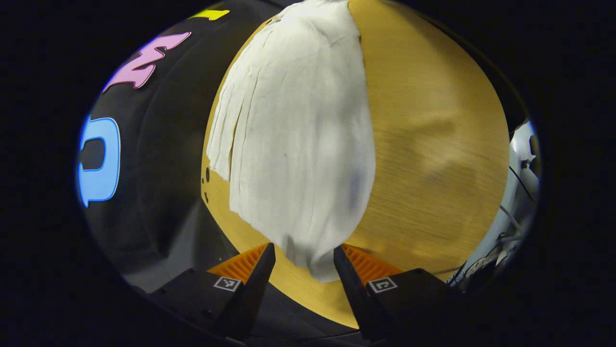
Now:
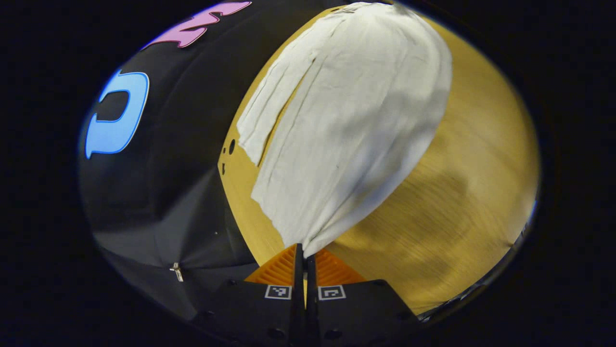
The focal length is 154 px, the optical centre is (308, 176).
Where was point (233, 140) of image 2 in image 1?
[206, 168]
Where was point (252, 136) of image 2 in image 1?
[219, 157]
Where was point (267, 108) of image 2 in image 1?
[225, 129]
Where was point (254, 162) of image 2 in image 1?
[225, 179]
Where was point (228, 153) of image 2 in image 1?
[206, 181]
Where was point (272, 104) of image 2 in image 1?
[227, 125]
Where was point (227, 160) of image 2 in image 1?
[207, 188]
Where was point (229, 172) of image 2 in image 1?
[212, 199]
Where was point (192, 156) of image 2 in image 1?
[176, 191]
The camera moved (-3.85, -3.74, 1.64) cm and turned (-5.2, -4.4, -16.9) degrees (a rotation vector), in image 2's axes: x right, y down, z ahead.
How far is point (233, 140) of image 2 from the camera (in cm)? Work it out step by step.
Match in image 1: (206, 168)
Lens distortion: too large to triangulate
Depth ≈ 45.4 cm
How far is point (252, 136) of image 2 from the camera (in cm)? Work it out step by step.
Match in image 1: (219, 157)
Lens distortion: too large to triangulate
Depth ≈ 34.1 cm
